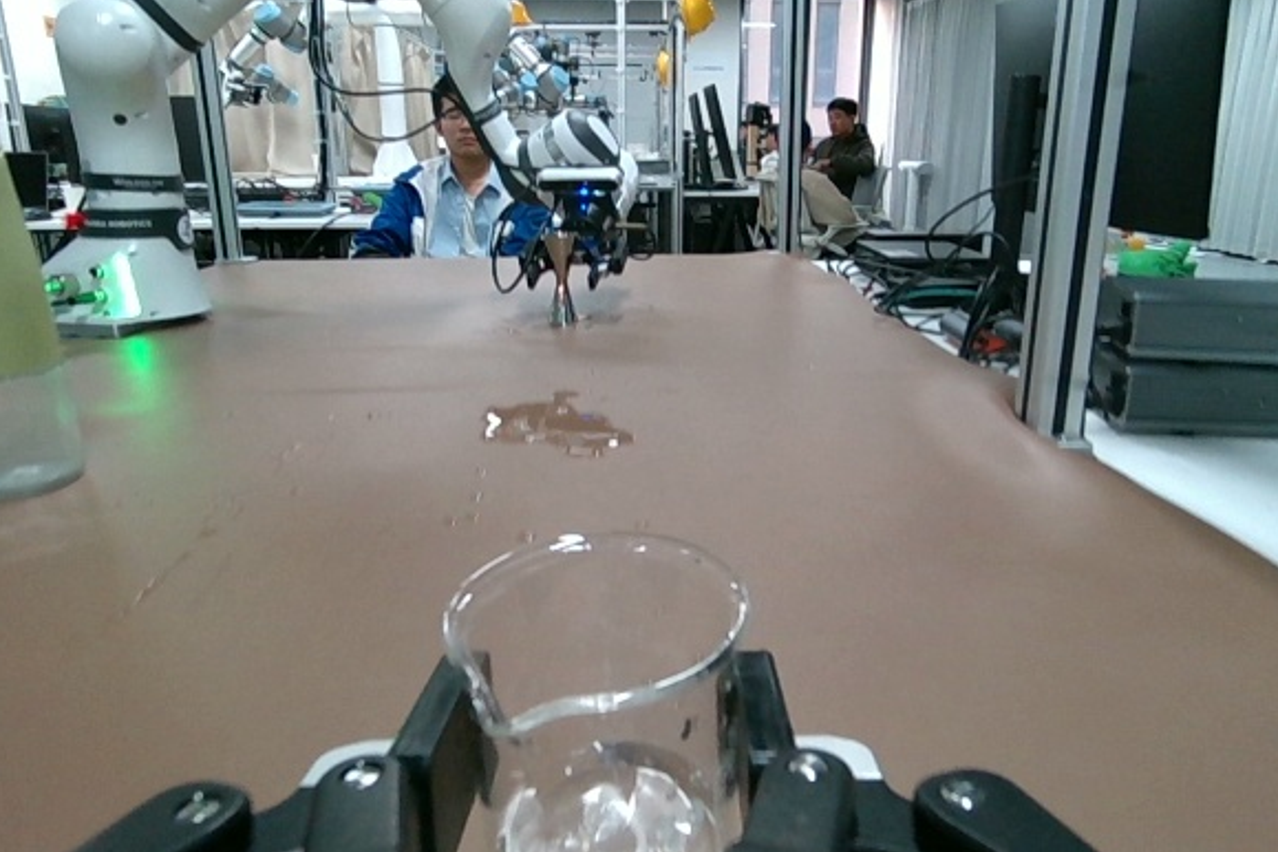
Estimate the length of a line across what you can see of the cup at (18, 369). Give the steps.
True size ≈ 19.5 cm
Opposite edges: (18, 204), (18, 495)
Size in pixels = 495 - 204 = 291 px
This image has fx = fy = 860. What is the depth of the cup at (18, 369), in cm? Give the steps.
Distance = focal length * true size / size in pixels = 860 * 19.5 / 291 = 57.6 cm
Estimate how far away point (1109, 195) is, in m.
0.631
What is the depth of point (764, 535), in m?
0.528
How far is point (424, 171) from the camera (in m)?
2.439
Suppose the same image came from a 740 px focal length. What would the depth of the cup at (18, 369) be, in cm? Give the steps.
Distance = focal length * true size / size in pixels = 740 * 19.5 / 291 = 49.6 cm
